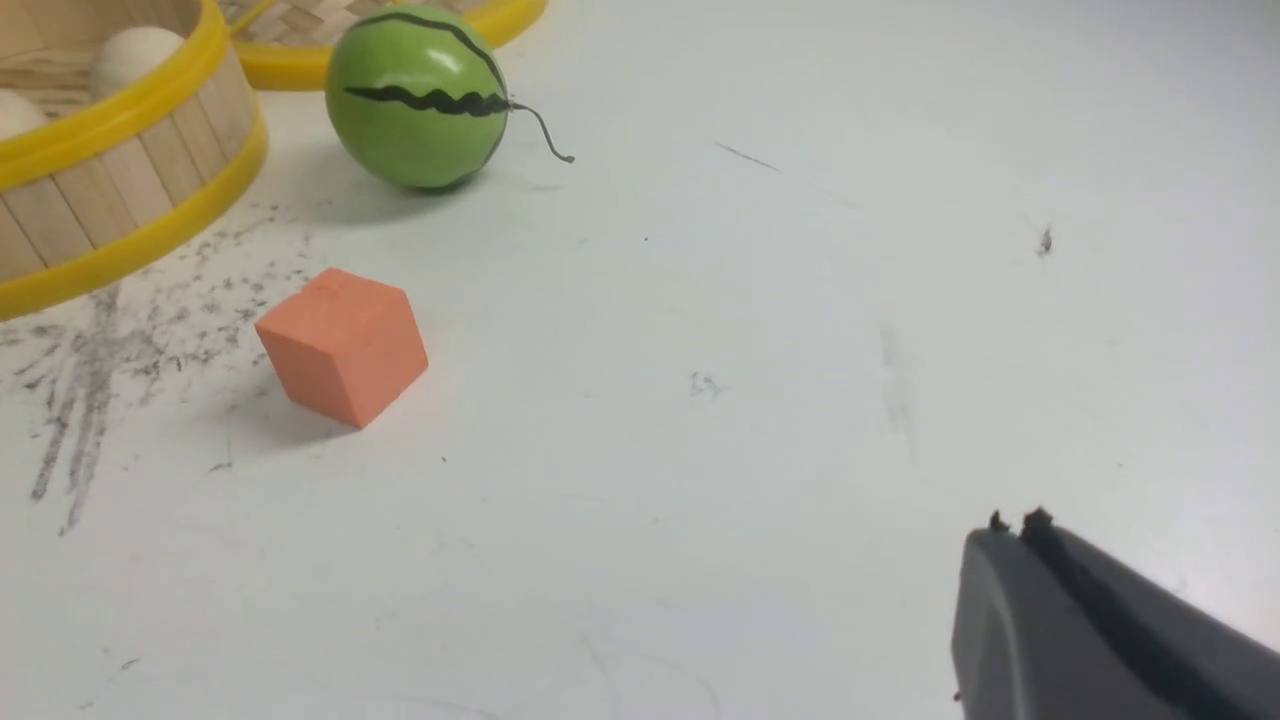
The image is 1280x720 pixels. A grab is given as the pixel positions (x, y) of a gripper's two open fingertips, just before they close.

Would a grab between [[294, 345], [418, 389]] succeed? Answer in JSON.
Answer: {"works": true}

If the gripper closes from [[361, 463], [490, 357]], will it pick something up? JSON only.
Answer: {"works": false, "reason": "misses"}

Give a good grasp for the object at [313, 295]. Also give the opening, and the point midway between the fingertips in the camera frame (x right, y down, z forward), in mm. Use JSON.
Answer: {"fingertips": [[254, 429], [444, 311]], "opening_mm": 77, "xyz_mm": [-106, -3, 318]}

